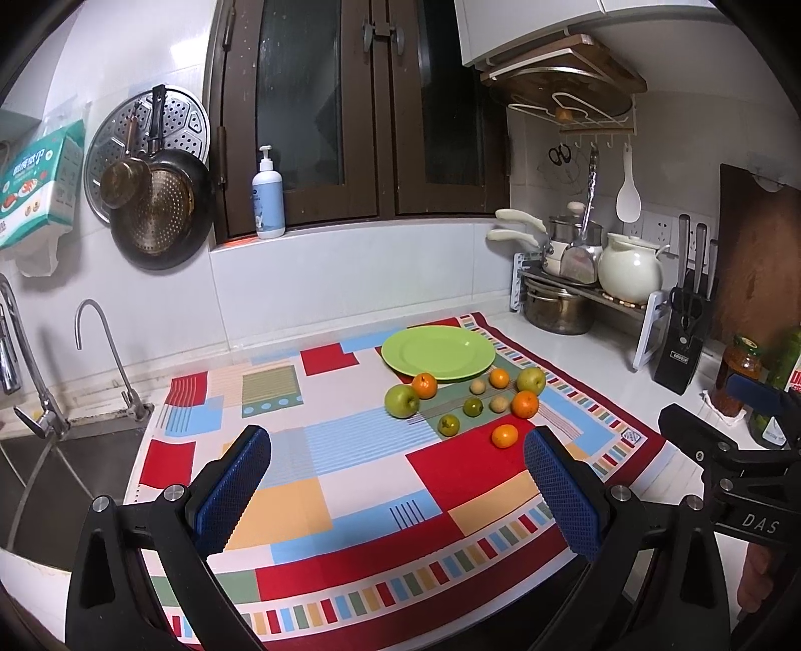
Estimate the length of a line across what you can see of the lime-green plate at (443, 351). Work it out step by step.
Actual span ≈ 21.9 cm
Edges: (381, 353), (494, 353)
Apparent span = 494 − 381 = 113 px
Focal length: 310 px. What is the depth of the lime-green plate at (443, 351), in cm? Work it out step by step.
Distance = focal length × actual span / apparent span = 310 × 21.9 / 113 = 60.1 cm
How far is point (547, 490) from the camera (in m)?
0.08
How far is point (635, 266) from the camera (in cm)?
45.3
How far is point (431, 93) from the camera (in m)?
0.59
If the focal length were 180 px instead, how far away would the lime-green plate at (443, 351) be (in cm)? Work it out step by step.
Distance = focal length × actual span / apparent span = 180 × 21.9 / 113 = 34.9 cm
